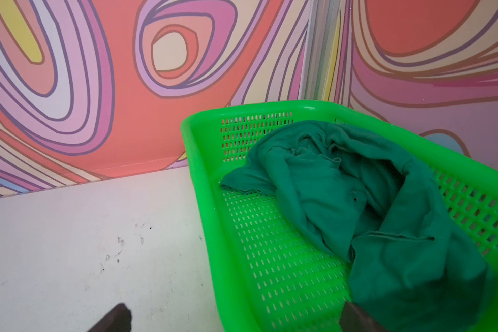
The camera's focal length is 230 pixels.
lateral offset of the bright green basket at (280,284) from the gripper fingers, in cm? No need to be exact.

5 centimetres right.

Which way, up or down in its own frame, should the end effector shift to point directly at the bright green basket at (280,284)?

Down.

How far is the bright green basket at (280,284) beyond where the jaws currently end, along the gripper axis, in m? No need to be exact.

Around 0.10 metres.

